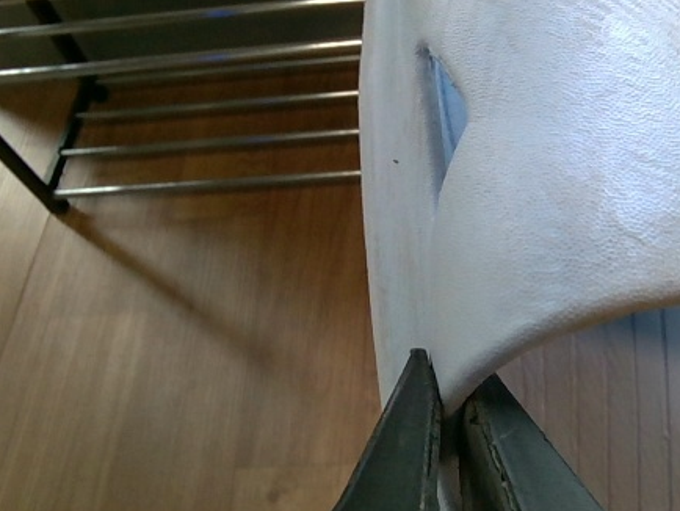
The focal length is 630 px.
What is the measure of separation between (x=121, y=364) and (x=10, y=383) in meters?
0.103

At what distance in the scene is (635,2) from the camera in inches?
3.72

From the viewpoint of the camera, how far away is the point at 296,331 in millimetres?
579

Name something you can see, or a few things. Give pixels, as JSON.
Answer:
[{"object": "shoe rack", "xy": [180, 52]}]

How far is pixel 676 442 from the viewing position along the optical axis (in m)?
0.132

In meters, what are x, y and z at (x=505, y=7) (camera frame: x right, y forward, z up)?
(0.027, 0.099, 0.041)

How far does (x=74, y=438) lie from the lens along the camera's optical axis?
56.1 centimetres

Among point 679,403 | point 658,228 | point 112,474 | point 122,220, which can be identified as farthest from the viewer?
point 122,220

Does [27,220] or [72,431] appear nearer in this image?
[72,431]

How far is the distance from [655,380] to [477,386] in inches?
3.12

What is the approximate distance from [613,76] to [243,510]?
1.604 feet

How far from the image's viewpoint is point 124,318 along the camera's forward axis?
617 millimetres

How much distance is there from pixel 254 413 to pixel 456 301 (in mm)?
487

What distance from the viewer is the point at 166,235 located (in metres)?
0.663

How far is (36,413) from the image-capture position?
580 mm

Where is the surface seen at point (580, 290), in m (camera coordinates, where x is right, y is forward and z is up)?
(0.029, 0.073, -0.004)

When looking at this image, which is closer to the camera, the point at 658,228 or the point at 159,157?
the point at 658,228

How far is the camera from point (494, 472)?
0.231 ft
